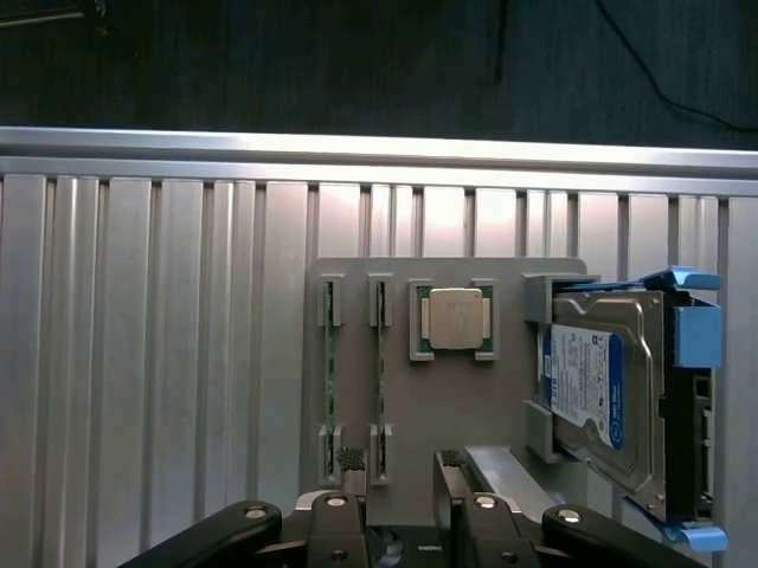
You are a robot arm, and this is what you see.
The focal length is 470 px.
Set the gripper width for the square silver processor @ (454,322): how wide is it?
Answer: 1.9 inches
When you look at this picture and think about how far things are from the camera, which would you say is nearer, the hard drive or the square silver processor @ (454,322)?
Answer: the hard drive
